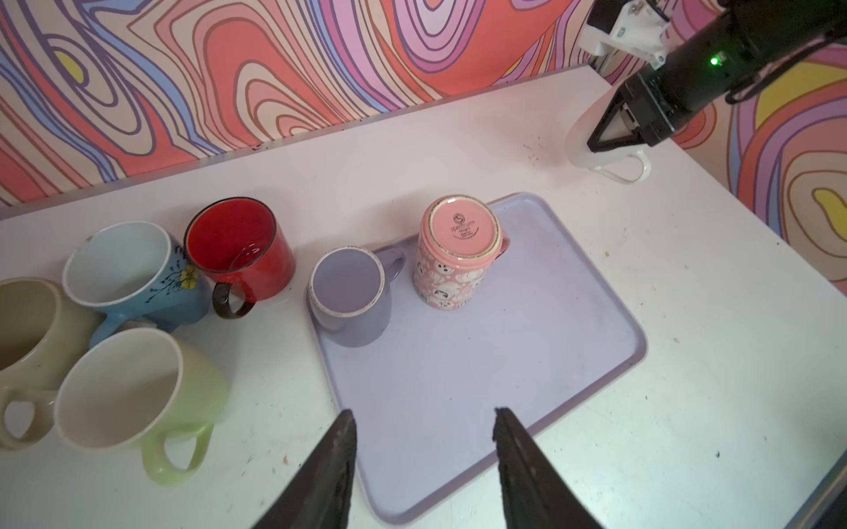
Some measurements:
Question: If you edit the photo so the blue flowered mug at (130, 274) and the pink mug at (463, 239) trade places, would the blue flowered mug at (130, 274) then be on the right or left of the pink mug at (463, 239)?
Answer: Right

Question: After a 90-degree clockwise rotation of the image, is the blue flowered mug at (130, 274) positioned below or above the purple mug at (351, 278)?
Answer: Above

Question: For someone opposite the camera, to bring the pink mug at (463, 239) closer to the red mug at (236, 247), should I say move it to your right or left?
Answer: Right

